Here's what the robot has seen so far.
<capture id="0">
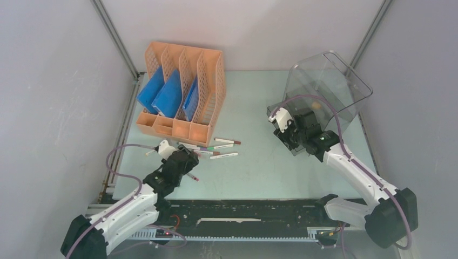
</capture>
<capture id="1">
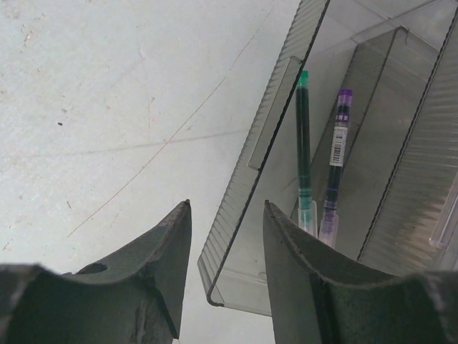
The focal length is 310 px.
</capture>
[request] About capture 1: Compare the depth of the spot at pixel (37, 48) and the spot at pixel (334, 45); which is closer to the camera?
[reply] The spot at pixel (37, 48) sits closer.
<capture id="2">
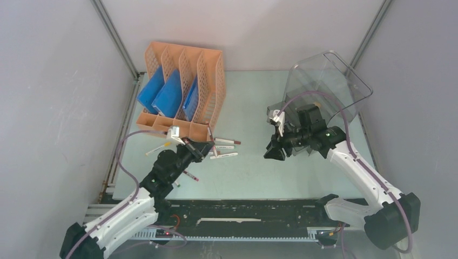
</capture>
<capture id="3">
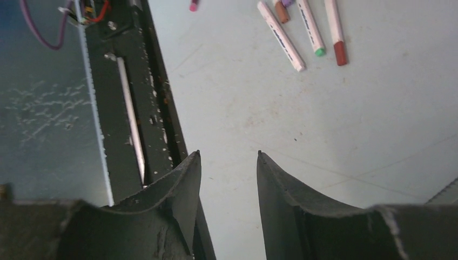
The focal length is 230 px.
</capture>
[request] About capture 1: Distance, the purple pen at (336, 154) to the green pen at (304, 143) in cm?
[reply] roughly 2.8 centimeters
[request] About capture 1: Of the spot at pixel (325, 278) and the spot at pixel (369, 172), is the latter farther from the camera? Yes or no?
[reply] yes
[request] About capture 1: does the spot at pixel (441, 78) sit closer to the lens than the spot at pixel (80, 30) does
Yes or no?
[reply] yes
